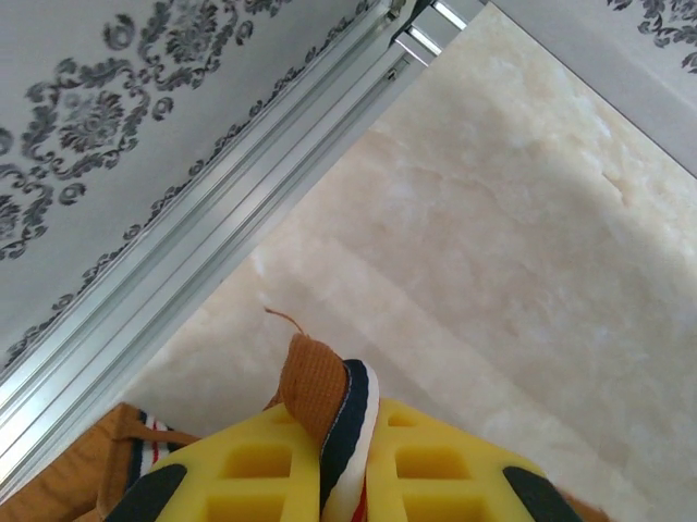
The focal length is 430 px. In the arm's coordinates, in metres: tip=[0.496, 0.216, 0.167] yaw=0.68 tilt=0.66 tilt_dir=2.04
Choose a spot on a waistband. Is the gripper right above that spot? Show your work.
Waistband: pixel (310, 381)
Spot straight below the gripper: (345, 420)
Error right in the picture ≈ -0.010 m
Error up in the picture ≈ 0.010 m
Picture right, in the arm's axes = (cos(yaw), sin(yaw)) = (cos(0.68), sin(0.68)) = (0.778, 0.629)
Picture up, in the arm's axes = (-sin(yaw), cos(yaw)) = (-0.629, 0.778)
Move = error right × picture right + error up × picture up = -0.010 × (0.778, 0.629) + 0.010 × (-0.629, 0.778) = (-0.014, 0.001) m
Goal = tip + move = (0.496, 0.216) + (-0.014, 0.001) = (0.482, 0.217) m
Length of the move = √((-0.014)² + 0.001²) = 0.014 m
Lined up (within 0.02 m)? 0.014 < 0.02, so yes
